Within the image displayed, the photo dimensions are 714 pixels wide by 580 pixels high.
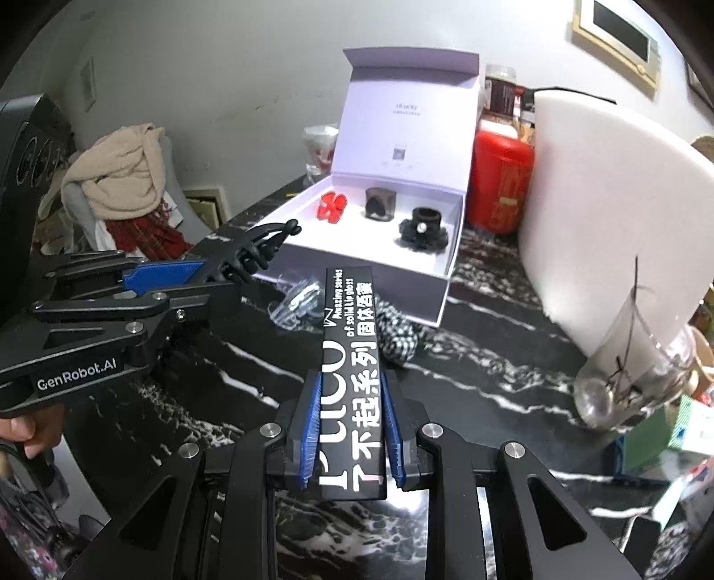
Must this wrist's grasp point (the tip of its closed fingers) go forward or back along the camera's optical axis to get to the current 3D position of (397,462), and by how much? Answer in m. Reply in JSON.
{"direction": "back", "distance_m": 0.058}

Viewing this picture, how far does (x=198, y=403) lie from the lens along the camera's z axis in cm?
20.2

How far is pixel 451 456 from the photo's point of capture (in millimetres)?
66

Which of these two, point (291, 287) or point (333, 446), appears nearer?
point (333, 446)

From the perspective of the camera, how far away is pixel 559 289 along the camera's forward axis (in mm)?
246

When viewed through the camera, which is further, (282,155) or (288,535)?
(282,155)

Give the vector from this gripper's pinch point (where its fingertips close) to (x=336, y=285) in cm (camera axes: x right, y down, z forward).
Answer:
(-0.9, -4.6, 1.5)

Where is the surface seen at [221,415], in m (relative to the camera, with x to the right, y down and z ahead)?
(-0.107, 0.091, 0.195)

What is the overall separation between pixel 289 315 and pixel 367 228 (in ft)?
0.641

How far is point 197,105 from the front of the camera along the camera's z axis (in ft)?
2.198

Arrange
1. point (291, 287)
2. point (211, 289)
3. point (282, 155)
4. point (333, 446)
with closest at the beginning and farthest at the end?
point (333, 446)
point (211, 289)
point (291, 287)
point (282, 155)

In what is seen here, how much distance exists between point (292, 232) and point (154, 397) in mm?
205

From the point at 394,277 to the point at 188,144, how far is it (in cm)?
106.4

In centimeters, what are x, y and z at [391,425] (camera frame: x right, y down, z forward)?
(1.3, 4.1, 8.6)

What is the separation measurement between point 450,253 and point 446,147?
18.5 cm

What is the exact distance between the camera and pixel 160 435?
6.87 inches

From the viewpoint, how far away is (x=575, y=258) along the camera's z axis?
8.49 inches

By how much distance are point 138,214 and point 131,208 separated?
0.035 m

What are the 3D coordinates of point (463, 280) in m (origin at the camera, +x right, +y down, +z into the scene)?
(0.134, -0.029, 0.310)

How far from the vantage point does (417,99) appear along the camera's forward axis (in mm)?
346

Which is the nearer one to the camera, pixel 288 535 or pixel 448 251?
pixel 288 535

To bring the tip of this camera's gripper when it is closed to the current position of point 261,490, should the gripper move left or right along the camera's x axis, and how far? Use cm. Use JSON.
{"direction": "left", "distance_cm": 2.3}

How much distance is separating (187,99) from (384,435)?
1158 mm

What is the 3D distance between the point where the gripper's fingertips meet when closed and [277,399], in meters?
0.107

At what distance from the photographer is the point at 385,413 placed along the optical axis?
101mm

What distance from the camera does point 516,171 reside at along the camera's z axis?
1.009 ft

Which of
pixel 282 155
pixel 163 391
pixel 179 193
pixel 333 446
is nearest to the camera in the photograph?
pixel 333 446
